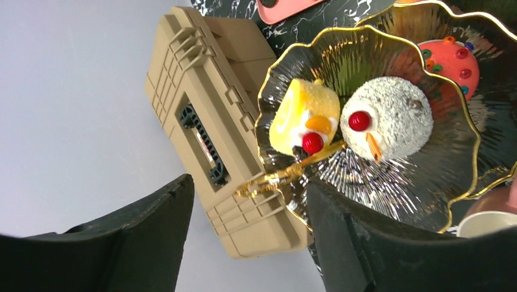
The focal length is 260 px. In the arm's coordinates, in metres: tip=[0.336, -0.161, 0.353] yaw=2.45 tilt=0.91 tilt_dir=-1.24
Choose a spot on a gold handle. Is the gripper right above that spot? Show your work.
Gold handle: at (284, 174)
Spot straight below the gripper: (314, 148)
Error right in the image ≈ -0.027 m
Error up in the image ≈ -0.035 m
Image right, in the arm's axes = (cos(yaw), sin(yaw)) = (cos(2.45), sin(2.45)) = (-0.770, 0.638)
Image up, in the arm's axes = (-sin(yaw), cos(yaw)) = (-0.638, -0.770)
Move = error right * image right + error up * image up = -0.027 * (-0.770, 0.638) + (-0.035) * (-0.638, -0.770) = (0.043, 0.010) m
New position = tip + move = (0.336, -0.161) + (0.043, 0.010) = (0.379, -0.151) m
Length of the move = sqrt(0.043^2 + 0.010^2) = 0.044 m
Lined up (within 0.02 m)? 0.044 >= 0.02, so no
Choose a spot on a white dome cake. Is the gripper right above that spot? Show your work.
White dome cake: at (386, 121)
Spot straight below the gripper: (314, 148)
Error right in the image ≈ 0.038 m
Error up in the image ≈ 0.026 m
Image right, in the arm's axes = (cos(yaw), sin(yaw)) = (cos(2.45), sin(2.45)) = (-0.770, 0.638)
Image up, in the arm's axes = (-sin(yaw), cos(yaw)) = (-0.638, -0.770)
Move = error right * image right + error up * image up = 0.038 * (-0.770, 0.638) + 0.026 * (-0.638, -0.770) = (-0.046, 0.004) m
New position = tip + move = (0.336, -0.161) + (-0.046, 0.004) = (0.290, -0.157) m
Length of the move = sqrt((-0.046)^2 + 0.004^2) = 0.046 m
Lined up (within 0.02 m)? 0.046 >= 0.02, so no
